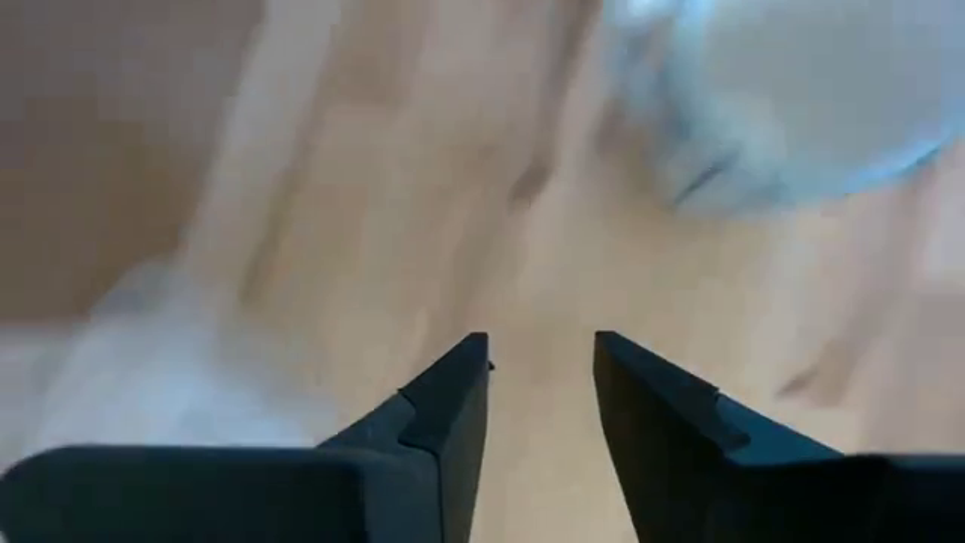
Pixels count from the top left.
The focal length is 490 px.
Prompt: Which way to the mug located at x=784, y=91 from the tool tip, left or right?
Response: right

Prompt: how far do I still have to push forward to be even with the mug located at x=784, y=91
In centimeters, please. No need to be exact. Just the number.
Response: 17

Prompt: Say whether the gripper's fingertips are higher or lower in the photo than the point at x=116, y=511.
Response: higher

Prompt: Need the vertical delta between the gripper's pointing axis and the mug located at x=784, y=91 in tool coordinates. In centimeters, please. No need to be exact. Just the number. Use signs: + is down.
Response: -6

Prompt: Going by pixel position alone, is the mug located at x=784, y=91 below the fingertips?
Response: no

